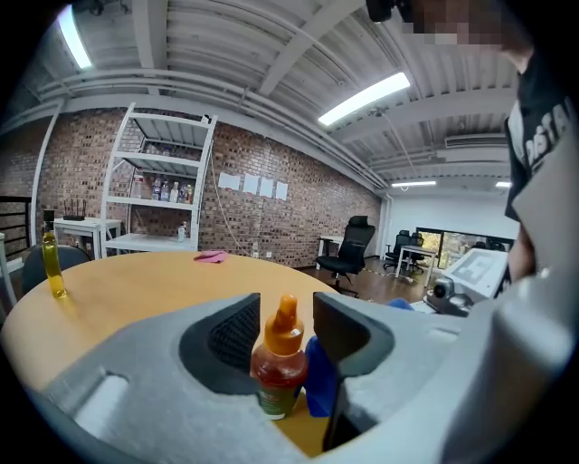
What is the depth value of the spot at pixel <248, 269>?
2.0 ft
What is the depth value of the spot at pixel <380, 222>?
16.0 ft
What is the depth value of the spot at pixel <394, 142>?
7.5 ft
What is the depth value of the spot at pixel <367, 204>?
13.9 ft
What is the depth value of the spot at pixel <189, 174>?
4.9 ft
